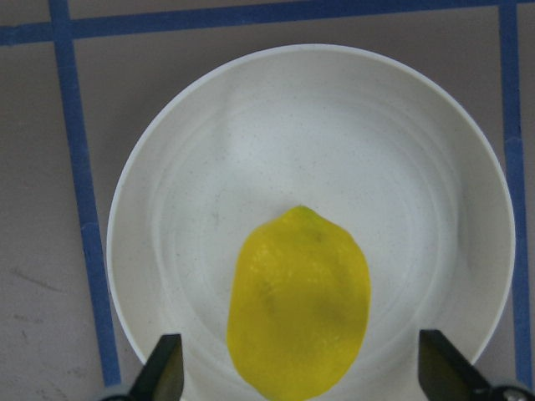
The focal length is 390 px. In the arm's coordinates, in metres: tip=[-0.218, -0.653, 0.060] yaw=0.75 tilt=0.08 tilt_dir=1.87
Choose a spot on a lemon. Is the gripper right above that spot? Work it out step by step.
Lemon: at (299, 304)
Going straight down, the gripper lands at: (298, 341)
Offset right in the picture ~ 0.000 m
Offset up in the picture ~ 0.018 m
Picture right, in the arm's axes = (cos(yaw), sin(yaw)) = (cos(0.75), sin(0.75)) = (0.732, 0.682)
Picture up, in the arm's axes = (-sin(yaw), cos(yaw)) = (-0.682, 0.732)
Move = offset right * picture right + offset up * picture up = 0.000 * (0.732, 0.682) + 0.018 * (-0.682, 0.732) = (-0.012, 0.013) m
Goal = tip + move = (-0.218, -0.653) + (-0.012, 0.013) = (-0.230, -0.640) m
Distance to move = sqrt((-0.012)**2 + 0.013**2) = 0.018 m
Lined up (within 0.02 m)? 0.018 < 0.02, so yes
